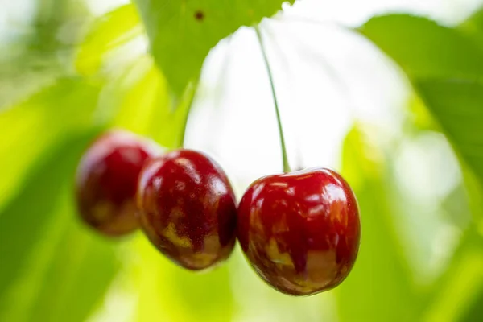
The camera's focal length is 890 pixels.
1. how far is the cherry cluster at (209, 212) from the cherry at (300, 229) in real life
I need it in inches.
0.7 inches
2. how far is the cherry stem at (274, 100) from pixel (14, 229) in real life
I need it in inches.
3.6 inches
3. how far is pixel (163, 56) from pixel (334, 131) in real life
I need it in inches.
4.4 inches
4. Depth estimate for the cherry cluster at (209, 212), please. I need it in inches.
6.8 inches
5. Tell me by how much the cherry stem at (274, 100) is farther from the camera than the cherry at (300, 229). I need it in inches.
1.0 inches
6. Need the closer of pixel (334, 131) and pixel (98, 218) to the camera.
Pixel (98, 218)
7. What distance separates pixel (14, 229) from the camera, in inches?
9.5 inches
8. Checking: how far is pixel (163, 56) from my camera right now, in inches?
6.6 inches
